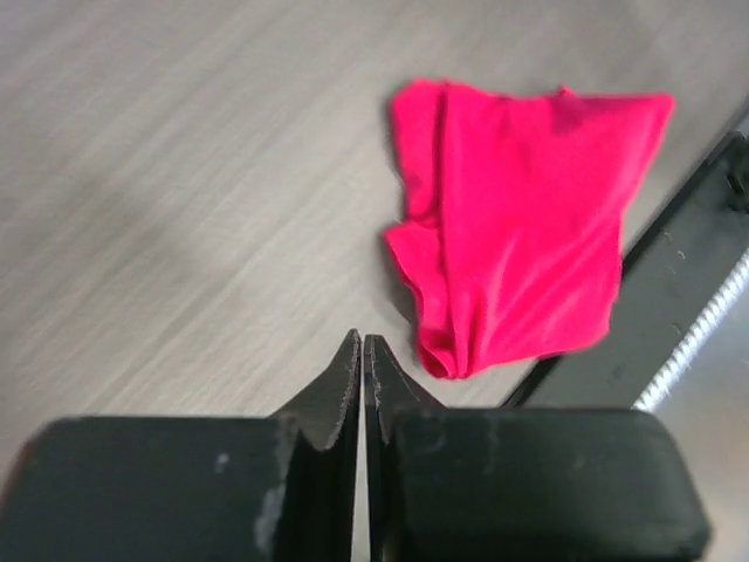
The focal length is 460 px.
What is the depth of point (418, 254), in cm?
30.3
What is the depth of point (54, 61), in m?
0.239
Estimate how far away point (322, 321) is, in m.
0.312
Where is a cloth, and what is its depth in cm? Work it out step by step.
Position in the image: (521, 186)
Edge pixels: (518, 359), (533, 99)
Size in the image = sqrt((533 - 518)**2 + (359 - 99)**2) = 260 px
Physical size ~ 18.5 cm
Depth = focal length * physical size / size in the image = 460 * 18.5 / 260 = 32.7 cm
